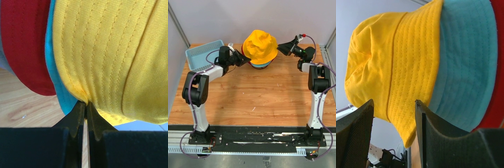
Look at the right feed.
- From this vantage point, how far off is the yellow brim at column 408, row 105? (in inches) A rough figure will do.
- 7 inches
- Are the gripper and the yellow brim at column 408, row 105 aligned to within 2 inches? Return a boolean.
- true
